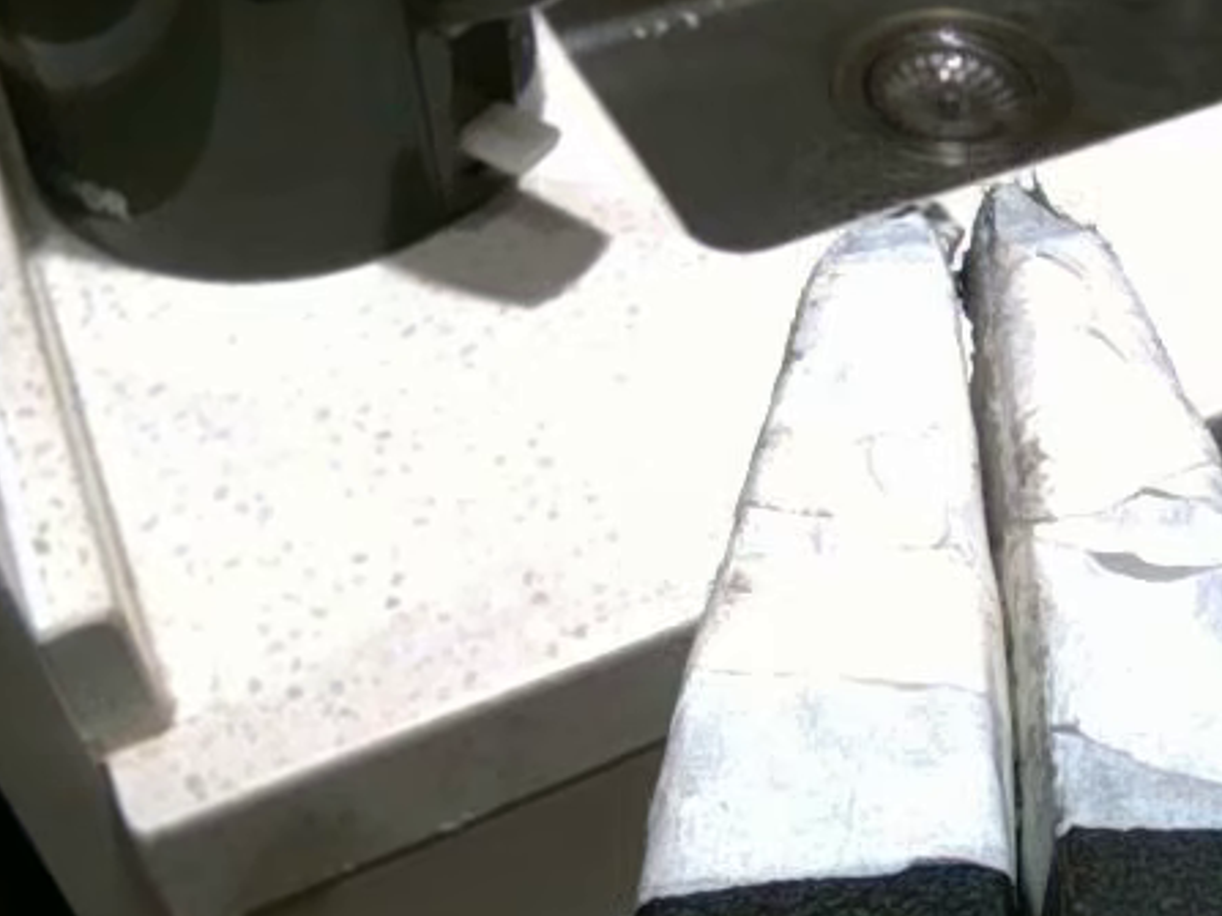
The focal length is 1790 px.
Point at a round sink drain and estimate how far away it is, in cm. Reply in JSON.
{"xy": [947, 83], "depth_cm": 87.8}
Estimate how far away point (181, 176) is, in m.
0.429
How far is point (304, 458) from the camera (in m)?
0.413
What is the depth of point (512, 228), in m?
0.469
